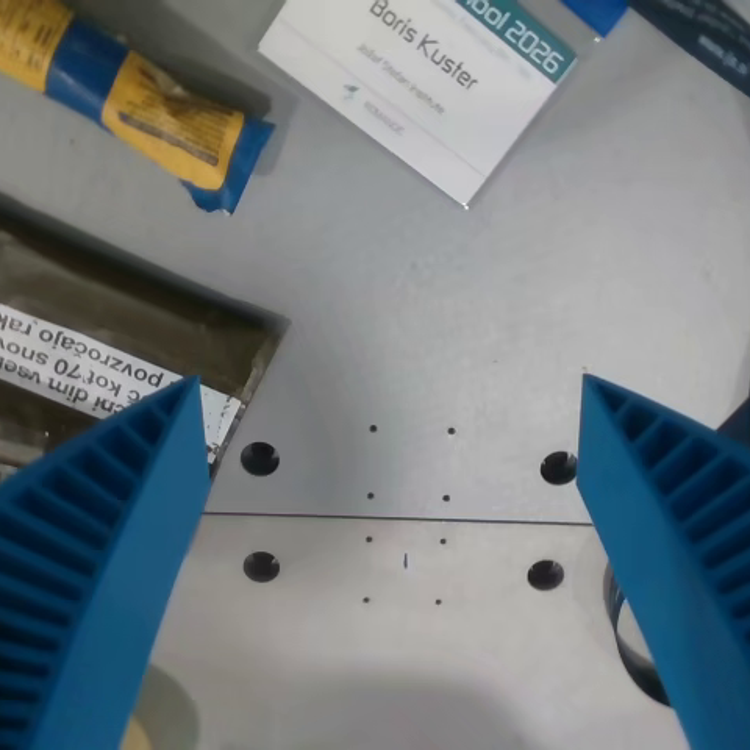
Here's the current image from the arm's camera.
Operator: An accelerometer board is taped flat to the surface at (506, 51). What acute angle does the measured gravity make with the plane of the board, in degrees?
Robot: 89 deg
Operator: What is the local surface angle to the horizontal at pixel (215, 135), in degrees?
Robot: 31 deg
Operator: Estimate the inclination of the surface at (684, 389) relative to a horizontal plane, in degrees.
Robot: 0 deg
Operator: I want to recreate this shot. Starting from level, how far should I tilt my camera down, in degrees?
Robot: 66 deg
